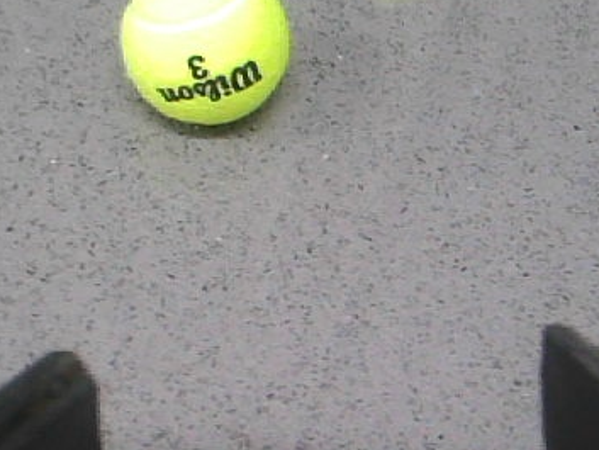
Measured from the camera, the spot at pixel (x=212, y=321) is 312 millimetres away.
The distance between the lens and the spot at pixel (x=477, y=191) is 358 millimetres.
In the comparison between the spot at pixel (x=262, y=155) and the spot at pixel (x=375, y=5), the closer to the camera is the spot at pixel (x=262, y=155).
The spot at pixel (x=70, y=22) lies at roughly 385 millimetres from the camera.
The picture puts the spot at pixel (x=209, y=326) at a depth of 311 millimetres.
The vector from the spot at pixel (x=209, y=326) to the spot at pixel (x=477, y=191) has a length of 131 millimetres.
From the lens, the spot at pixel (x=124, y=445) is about 284 millimetres away.
